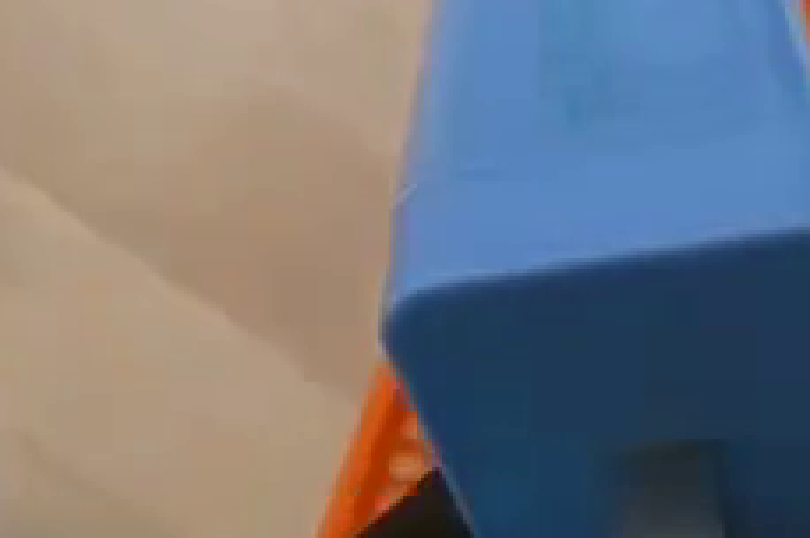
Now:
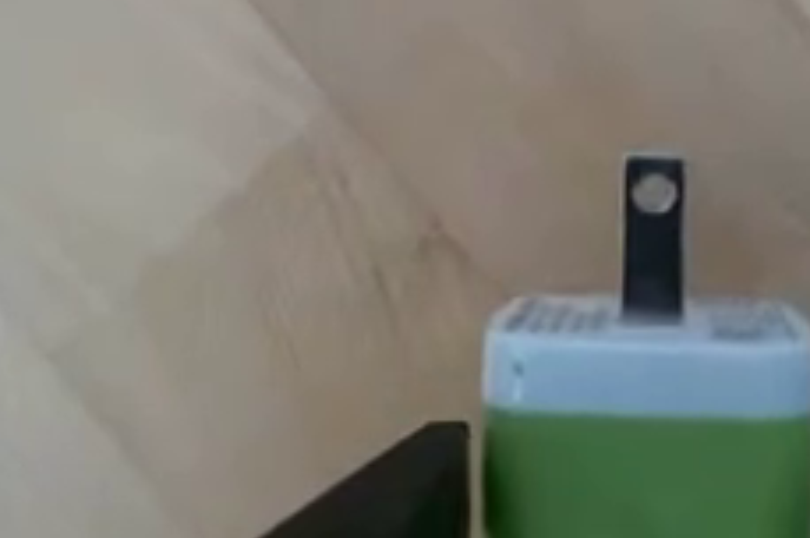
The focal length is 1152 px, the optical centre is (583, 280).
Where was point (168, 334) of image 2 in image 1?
out of view
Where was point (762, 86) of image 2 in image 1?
out of view
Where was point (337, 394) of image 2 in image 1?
out of view
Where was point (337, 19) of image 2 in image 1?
out of view
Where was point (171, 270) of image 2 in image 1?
out of view
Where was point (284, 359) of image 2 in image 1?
out of view
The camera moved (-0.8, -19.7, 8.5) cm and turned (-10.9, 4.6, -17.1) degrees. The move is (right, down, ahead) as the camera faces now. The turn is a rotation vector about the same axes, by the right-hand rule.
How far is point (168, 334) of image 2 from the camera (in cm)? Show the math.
In image 1: out of view, so can't triangulate
Depth by eye ≈ 13.7 cm
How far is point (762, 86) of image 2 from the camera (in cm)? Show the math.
In image 1: out of view, so can't triangulate
Depth by eye ≈ 13.1 cm
